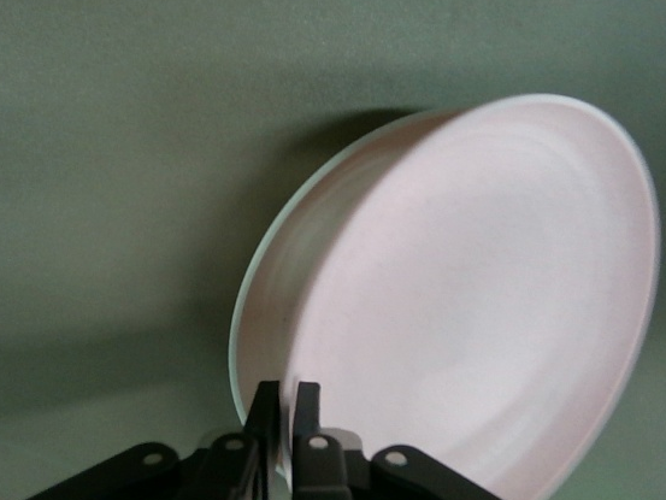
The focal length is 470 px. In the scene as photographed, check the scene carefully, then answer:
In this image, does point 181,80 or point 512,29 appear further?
point 512,29

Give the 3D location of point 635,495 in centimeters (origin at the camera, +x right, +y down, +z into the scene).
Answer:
(23.6, 19.2, 36.9)

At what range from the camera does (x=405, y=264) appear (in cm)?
19.4

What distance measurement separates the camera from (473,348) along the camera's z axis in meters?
0.224

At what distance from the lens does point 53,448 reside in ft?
0.632

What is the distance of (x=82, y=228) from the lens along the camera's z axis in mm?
170

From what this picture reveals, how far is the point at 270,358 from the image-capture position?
0.178 metres

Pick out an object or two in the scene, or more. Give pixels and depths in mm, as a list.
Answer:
- pink plate (482,306): 218 mm

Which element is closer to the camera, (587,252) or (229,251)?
(229,251)

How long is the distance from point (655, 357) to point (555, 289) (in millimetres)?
152

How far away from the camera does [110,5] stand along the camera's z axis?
0.499ft

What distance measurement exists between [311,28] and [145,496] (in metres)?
0.162

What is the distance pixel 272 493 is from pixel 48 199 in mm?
180

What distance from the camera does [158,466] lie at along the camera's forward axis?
0.106m

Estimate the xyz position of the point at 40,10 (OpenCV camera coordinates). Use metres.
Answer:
(-0.094, -0.077, 0.146)

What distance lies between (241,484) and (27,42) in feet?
0.493

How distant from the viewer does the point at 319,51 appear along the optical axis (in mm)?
181

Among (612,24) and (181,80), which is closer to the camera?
(181,80)
